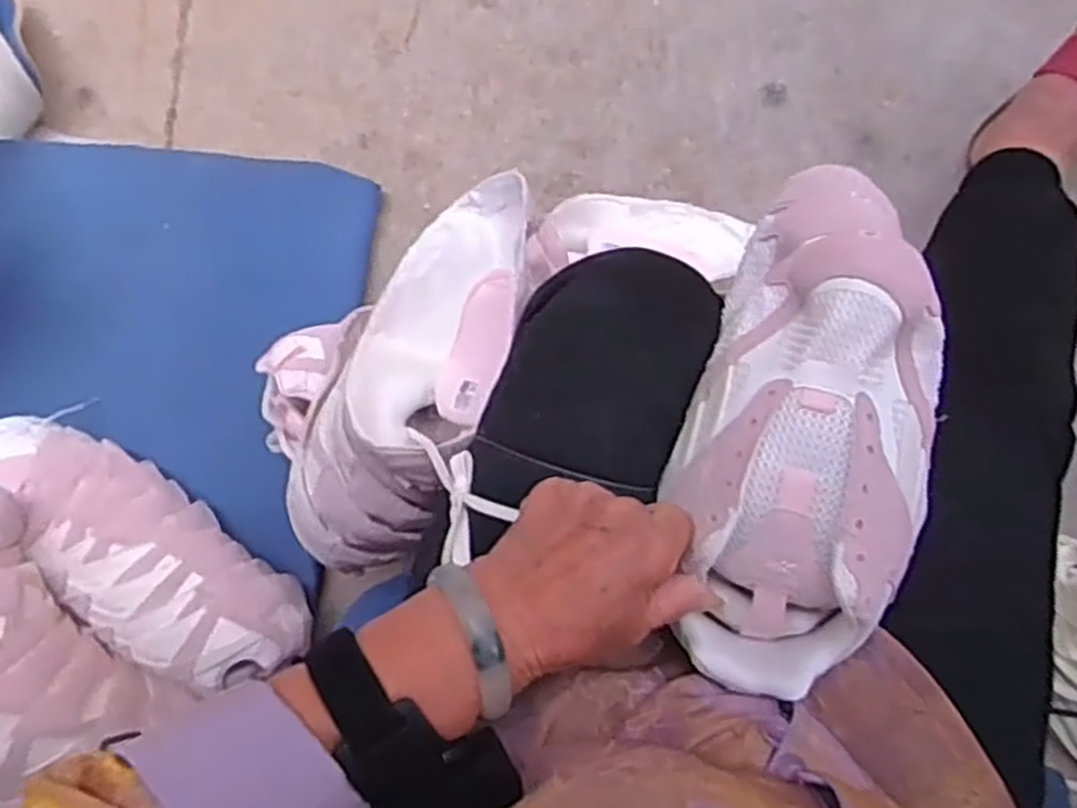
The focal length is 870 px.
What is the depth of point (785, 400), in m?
0.39
